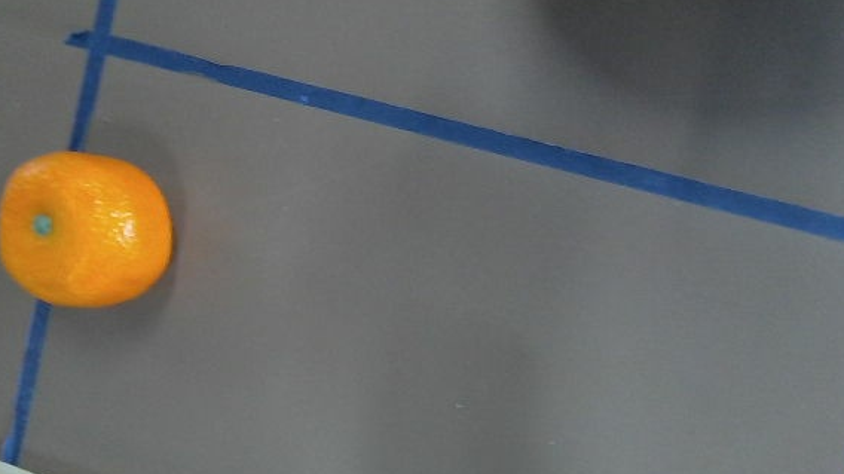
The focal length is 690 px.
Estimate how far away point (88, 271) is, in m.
0.301
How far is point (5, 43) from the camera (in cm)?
35.8
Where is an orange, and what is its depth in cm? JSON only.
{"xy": [85, 228], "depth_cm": 29.7}
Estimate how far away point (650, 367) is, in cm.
31.4
